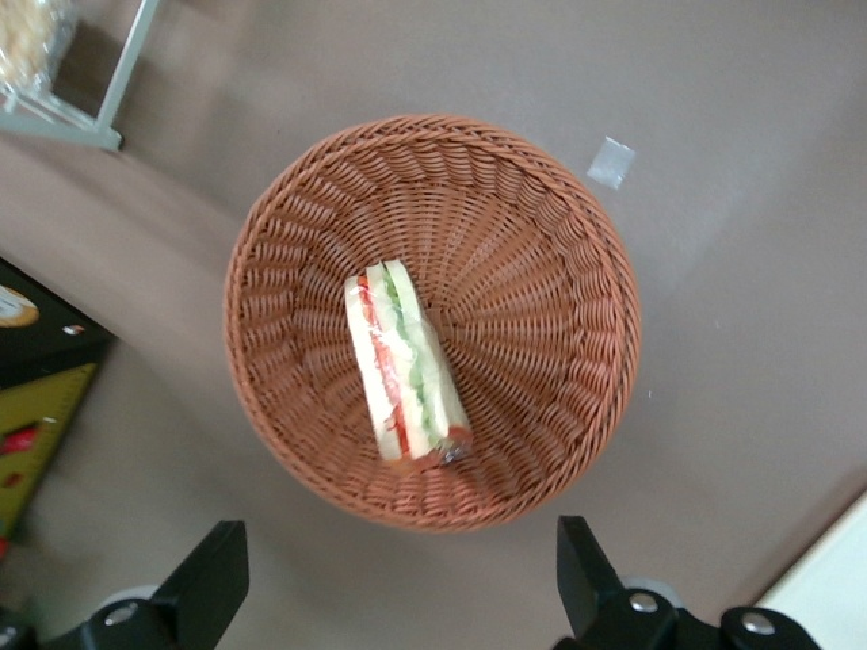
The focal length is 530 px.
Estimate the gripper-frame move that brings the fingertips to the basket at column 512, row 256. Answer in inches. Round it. In the end effector's own frame, reaching the basket takes a move of 3 inches to the right, 3 inches up and 9 inches forward.
